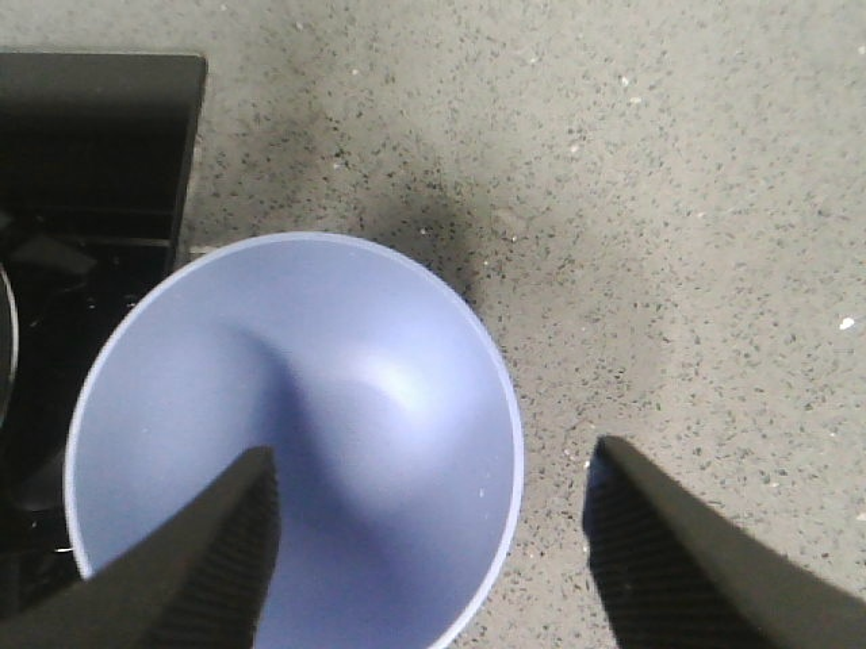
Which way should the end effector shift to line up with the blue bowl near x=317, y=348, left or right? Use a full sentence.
Horizontally, the blue bowl near x=317, y=348 is offset from the gripper to the left.
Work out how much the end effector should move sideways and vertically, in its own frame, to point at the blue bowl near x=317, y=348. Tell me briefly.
Go 0.047 meters to the left and 0.036 meters down.
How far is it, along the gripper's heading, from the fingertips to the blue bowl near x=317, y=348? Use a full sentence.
The gripper's remaining advance to be level with the blue bowl near x=317, y=348 is 0.144 meters.
